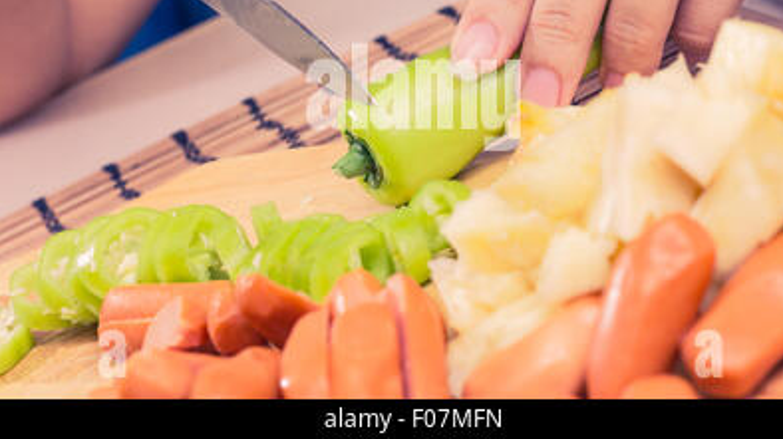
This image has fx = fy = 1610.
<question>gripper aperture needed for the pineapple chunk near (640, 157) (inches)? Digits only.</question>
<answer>1.0</answer>
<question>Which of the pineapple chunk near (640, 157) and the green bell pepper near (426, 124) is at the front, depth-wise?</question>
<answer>pineapple chunk</answer>
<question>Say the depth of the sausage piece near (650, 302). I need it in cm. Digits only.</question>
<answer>39.1</answer>
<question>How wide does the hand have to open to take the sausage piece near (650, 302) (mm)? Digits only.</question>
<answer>22</answer>
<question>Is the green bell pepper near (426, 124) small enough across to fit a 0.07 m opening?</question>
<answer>yes</answer>
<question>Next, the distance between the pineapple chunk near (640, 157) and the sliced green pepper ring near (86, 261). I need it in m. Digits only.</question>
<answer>0.190</answer>
